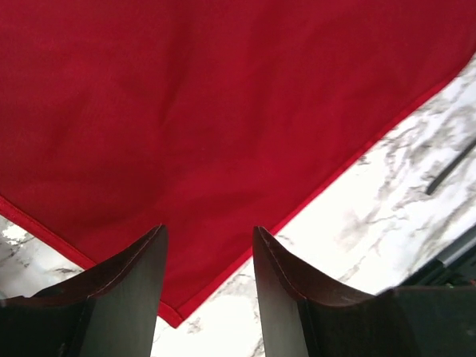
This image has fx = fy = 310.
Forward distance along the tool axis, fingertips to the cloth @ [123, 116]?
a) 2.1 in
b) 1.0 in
a
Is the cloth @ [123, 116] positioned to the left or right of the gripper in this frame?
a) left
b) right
a
